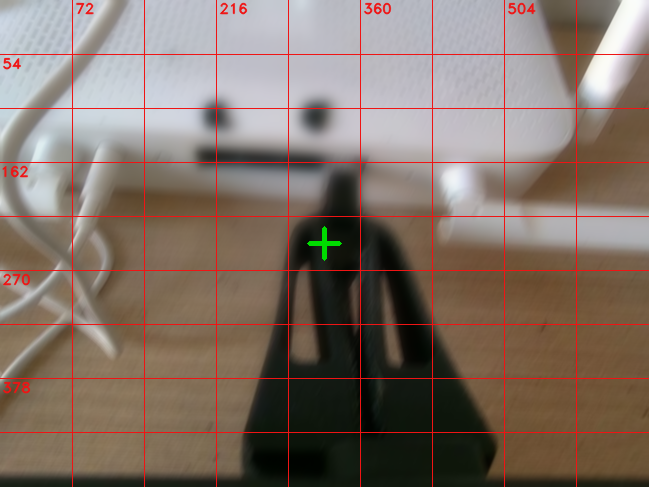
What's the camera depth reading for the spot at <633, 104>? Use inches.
8.7 inches

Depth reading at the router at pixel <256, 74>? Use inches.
6.3 inches

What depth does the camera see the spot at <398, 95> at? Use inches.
6.3 inches

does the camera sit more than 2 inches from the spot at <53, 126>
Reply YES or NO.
YES

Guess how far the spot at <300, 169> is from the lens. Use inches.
6.6 inches

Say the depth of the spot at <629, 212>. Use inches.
6.3 inches

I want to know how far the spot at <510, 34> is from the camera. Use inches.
6.9 inches

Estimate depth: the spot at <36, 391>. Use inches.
5.4 inches

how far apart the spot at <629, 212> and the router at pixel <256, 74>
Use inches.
5.7 inches

